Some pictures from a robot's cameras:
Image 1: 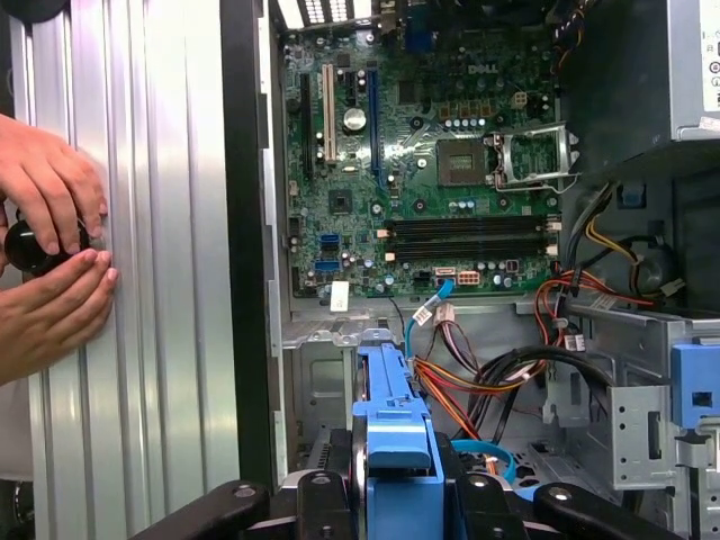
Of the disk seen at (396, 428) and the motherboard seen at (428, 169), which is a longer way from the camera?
the motherboard
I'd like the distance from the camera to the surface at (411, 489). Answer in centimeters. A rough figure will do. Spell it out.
eleven centimetres
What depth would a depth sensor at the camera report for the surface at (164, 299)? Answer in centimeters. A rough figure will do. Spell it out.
forty-three centimetres
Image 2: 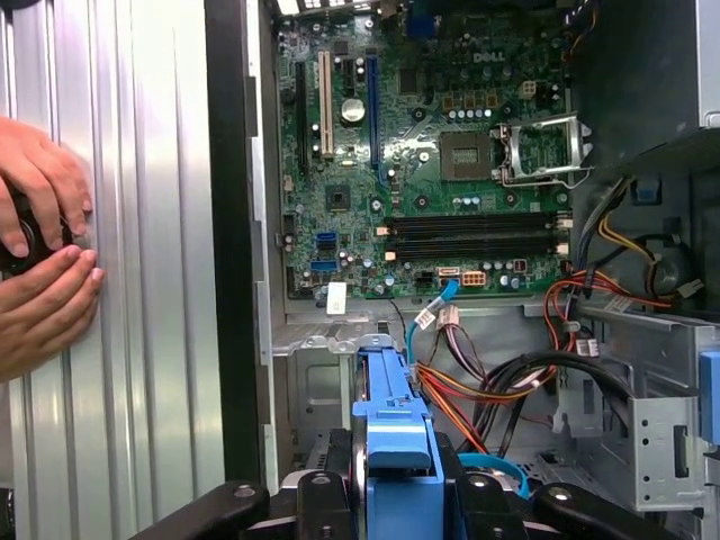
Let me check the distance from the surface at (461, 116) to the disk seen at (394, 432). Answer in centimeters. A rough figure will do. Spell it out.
thirty-two centimetres
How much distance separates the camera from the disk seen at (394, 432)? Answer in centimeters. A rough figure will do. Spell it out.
thirteen centimetres
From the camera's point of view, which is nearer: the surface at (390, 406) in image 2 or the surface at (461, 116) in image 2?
the surface at (390, 406) in image 2
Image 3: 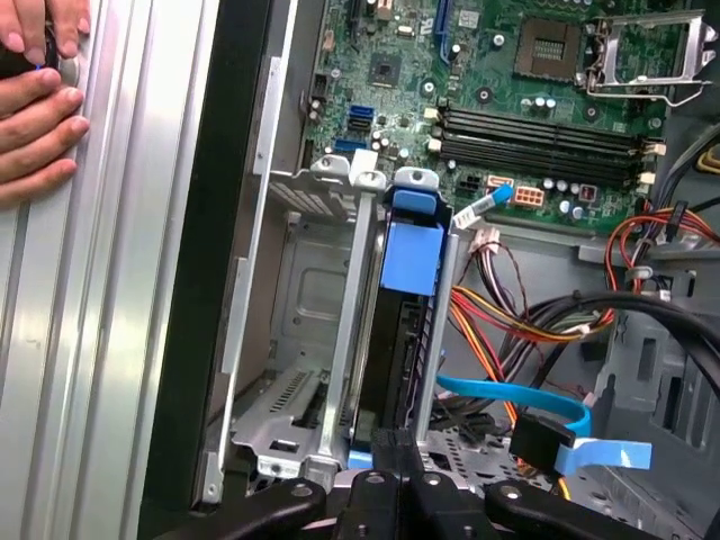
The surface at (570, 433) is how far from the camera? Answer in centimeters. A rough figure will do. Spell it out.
twelve centimetres
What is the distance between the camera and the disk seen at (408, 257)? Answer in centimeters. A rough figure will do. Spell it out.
seventeen centimetres
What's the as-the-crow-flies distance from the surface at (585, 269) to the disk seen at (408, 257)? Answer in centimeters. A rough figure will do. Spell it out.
twenty centimetres
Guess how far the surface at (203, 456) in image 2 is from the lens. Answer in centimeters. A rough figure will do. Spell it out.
forty-one centimetres
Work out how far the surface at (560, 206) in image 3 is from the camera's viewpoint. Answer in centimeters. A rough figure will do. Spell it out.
thirty centimetres
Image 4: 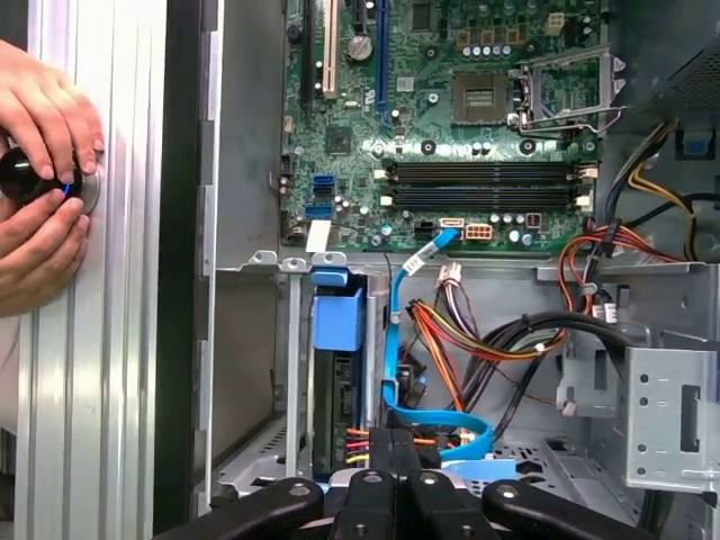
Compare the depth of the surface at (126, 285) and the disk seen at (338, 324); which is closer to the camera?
the disk seen at (338, 324)
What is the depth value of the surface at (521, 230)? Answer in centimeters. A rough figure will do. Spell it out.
thirty-four centimetres
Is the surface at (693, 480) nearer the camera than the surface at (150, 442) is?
yes
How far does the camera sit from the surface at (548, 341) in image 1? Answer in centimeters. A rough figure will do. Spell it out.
thirty-nine centimetres
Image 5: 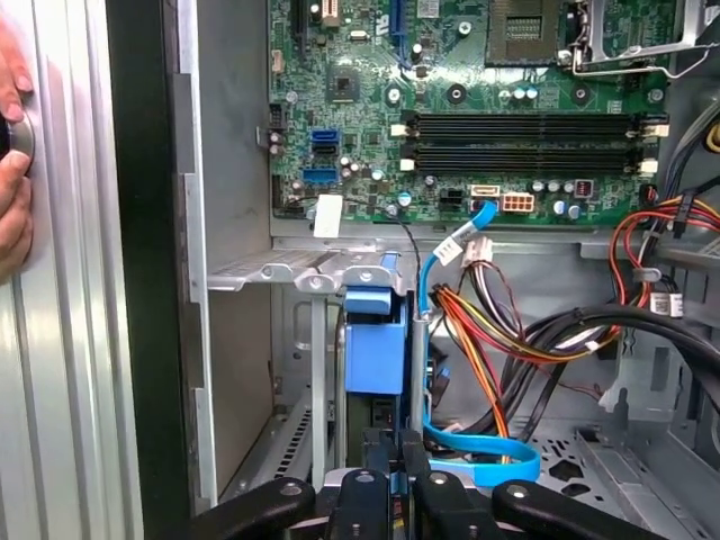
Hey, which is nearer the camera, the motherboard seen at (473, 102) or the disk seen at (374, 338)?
the disk
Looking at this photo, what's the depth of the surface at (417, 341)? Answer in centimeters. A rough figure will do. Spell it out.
seventeen centimetres
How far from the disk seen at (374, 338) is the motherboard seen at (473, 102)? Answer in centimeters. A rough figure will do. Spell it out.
nineteen centimetres
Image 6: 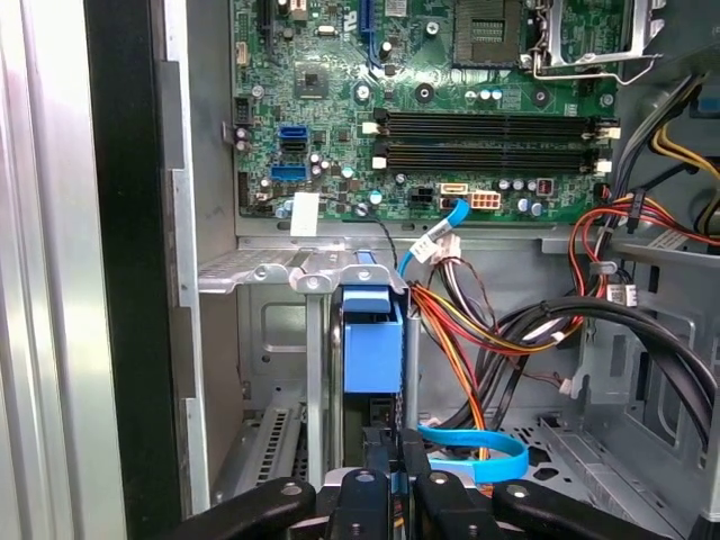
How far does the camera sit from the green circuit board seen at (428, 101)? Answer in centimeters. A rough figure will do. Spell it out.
twenty-nine centimetres
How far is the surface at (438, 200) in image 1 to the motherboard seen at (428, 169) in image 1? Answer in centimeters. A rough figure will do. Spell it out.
three centimetres
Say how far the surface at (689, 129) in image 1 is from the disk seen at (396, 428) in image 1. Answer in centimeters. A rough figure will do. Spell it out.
twenty-six centimetres
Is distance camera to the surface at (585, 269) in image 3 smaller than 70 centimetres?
yes
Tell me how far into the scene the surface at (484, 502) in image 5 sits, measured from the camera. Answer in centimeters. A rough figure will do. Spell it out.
eleven centimetres
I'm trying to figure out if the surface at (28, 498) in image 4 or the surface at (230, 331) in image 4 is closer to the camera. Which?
the surface at (230, 331) in image 4
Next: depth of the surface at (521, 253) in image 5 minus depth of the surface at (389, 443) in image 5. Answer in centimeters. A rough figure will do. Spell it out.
sixteen centimetres
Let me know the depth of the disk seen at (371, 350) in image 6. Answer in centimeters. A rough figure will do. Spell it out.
sixteen centimetres
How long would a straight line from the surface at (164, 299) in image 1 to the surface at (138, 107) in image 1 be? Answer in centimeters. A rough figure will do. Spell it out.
nineteen centimetres
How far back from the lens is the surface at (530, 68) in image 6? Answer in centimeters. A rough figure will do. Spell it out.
twenty-eight centimetres
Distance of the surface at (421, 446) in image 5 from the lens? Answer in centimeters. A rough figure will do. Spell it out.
fourteen centimetres
